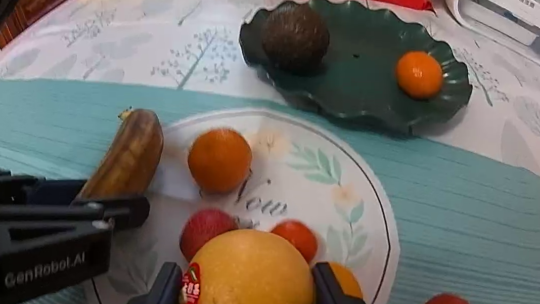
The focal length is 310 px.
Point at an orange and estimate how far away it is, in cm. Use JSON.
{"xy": [220, 156], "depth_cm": 17.9}
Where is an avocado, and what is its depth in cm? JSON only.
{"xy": [294, 33], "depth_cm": 23.4}
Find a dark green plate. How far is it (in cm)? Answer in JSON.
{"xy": [355, 90], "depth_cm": 25.2}
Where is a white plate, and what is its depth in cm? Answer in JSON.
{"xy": [308, 176], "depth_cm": 20.7}
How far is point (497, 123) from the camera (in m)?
0.238
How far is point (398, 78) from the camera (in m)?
0.249
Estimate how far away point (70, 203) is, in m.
0.165
